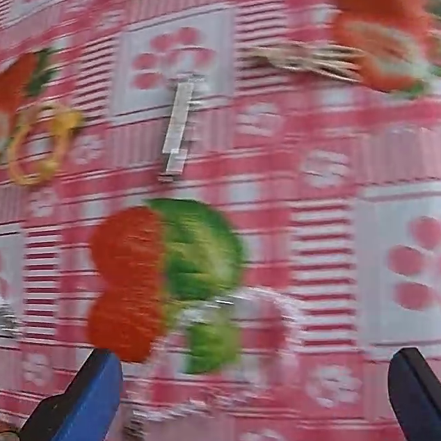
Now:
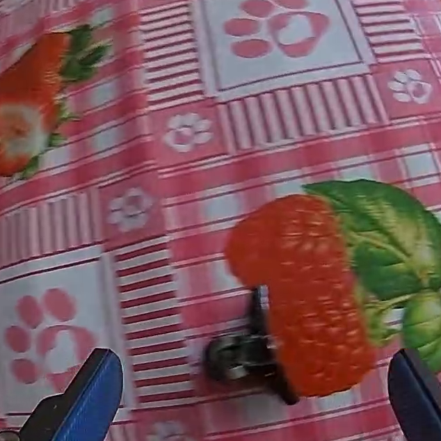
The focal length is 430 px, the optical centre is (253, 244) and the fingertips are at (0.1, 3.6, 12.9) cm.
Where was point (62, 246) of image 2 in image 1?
out of view
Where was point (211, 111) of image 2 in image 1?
out of view
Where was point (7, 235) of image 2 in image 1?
[390, 151]
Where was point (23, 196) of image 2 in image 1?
[409, 116]
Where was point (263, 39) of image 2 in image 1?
out of view
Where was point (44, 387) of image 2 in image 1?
[439, 313]
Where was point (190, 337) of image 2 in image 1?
out of view
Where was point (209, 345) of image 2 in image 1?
out of view
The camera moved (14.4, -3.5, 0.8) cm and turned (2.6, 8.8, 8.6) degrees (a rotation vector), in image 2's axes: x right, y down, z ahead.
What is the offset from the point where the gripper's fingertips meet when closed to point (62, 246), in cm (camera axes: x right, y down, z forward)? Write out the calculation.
Match in image 1: out of view, so can't triangulate
Depth ≈ 17.5 cm
Right of the camera ≈ -8.3 cm
Down from the camera ≈ 0.1 cm
Offset = (right, down, depth) - fingertips = (-8.3, 0.1, 17.5) - (0.1, 3.6, 12.9) = (-8.4, -3.5, 4.6) cm
Between the fingers? no
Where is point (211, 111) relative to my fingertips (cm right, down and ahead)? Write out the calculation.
Match in image 1: out of view, so can't triangulate
Depth ≈ 17.7 cm
Right of the camera ≈ -1.8 cm
Down from the camera ≈ -5.7 cm
Offset = (right, down, depth) - fingertips = (-1.8, -5.7, 17.7) - (0.1, 3.6, 12.9) = (-1.9, -9.3, 4.8) cm
Between the fingers? no
